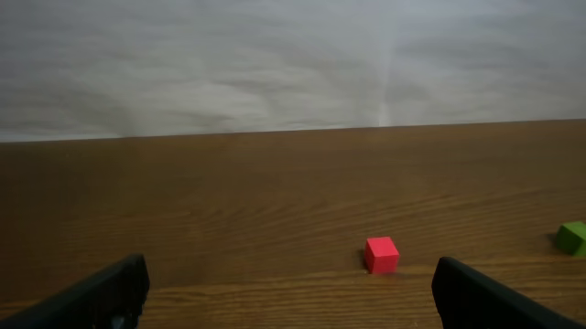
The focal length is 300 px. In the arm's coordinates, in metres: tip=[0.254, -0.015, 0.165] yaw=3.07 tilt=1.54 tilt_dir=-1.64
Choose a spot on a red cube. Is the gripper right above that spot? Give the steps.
Red cube: at (381, 252)
Spot straight below the gripper: below the image
Offset right in the image ≈ 0.086 m
Offset up in the image ≈ 0.161 m
Image right, in the arm's axes = (cos(yaw), sin(yaw)) = (cos(3.07), sin(3.07)) = (-0.997, 0.072)
Image up, in the arm's axes = (-sin(yaw), cos(yaw)) = (-0.072, -0.997)
Move = offset right × image right + offset up × image up = 0.086 × (-0.997, 0.072) + 0.161 × (-0.072, -0.997) = (-0.097, -0.154) m
New position = tip + move = (0.254, -0.015) + (-0.097, -0.154) = (0.157, -0.169) m
Length of the move = √((-0.097)² + (-0.154)²) = 0.182 m
Lined up (within 0.02 m)? 0.182 ≥ 0.02, so no
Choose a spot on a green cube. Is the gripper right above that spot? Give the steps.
Green cube: at (570, 238)
Spot straight below the gripper: below the image
Offset right in the image ≈ 0.307 m
Offset up in the image ≈ 0.204 m
Image right, in the arm's axes = (cos(yaw), sin(yaw)) = (cos(3.07), sin(3.07)) = (-0.997, 0.072)
Image up, in the arm's axes = (-sin(yaw), cos(yaw)) = (-0.072, -0.997)
Move = offset right × image right + offset up × image up = 0.307 × (-0.997, 0.072) + 0.204 × (-0.072, -0.997) = (-0.321, -0.181) m
New position = tip + move = (0.254, -0.015) + (-0.321, -0.181) = (-0.067, -0.196) m
Length of the move = √((-0.321)² + (-0.181)²) = 0.369 m
Lined up (within 0.02 m)? 0.369 ≥ 0.02, so no
